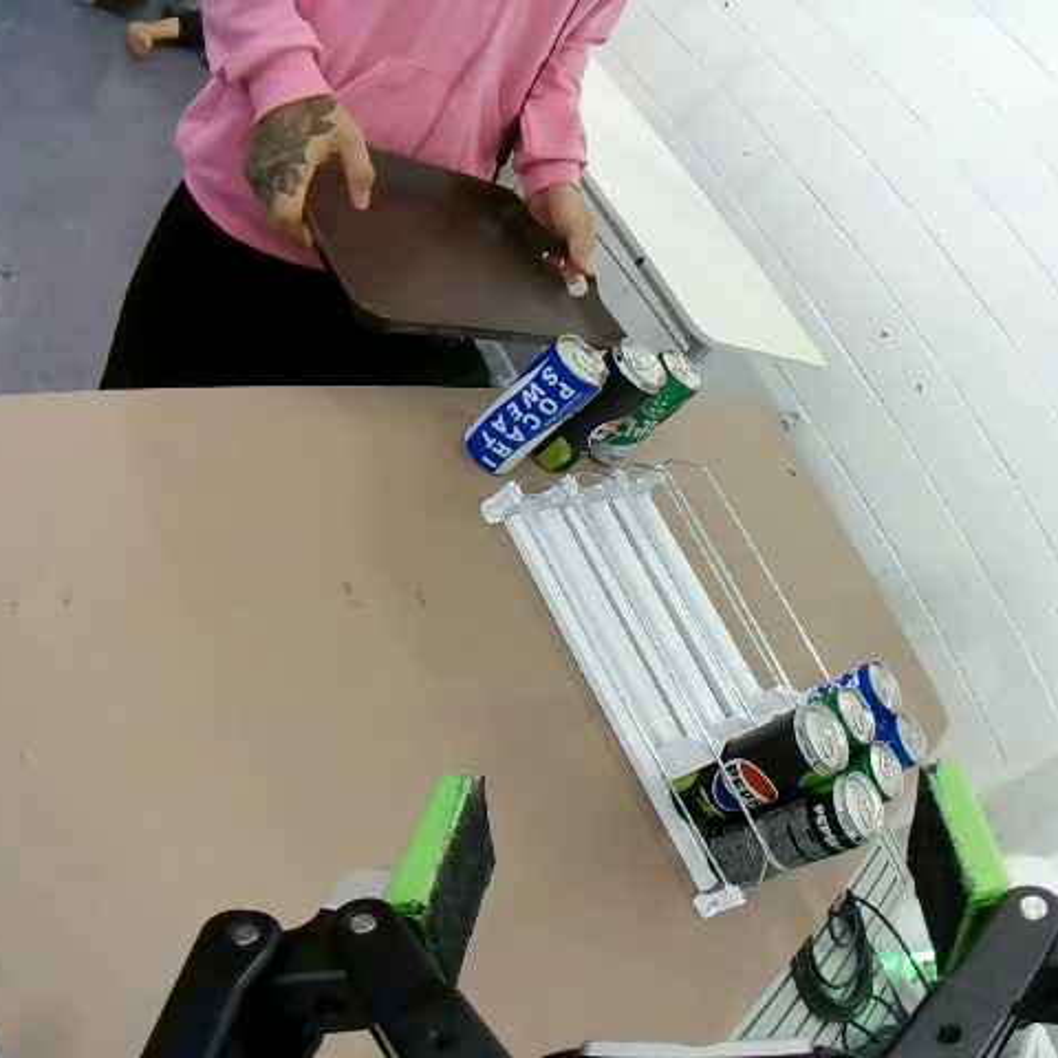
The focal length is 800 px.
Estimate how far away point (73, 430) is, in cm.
42.6
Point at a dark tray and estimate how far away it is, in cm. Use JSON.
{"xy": [444, 254], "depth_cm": 77.3}
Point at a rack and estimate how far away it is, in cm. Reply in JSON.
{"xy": [620, 549], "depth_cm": 73.5}
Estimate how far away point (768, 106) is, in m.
1.995
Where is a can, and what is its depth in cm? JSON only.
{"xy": [567, 375], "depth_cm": 61.9}
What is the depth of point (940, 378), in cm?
186.3
